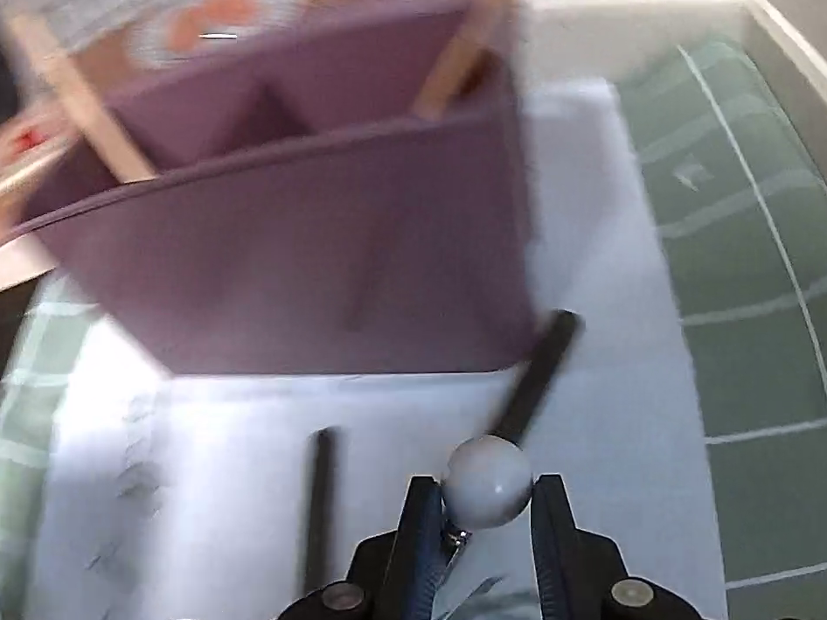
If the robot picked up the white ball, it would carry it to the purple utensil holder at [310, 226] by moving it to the left in the frame.
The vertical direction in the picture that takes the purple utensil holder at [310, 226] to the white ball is down.
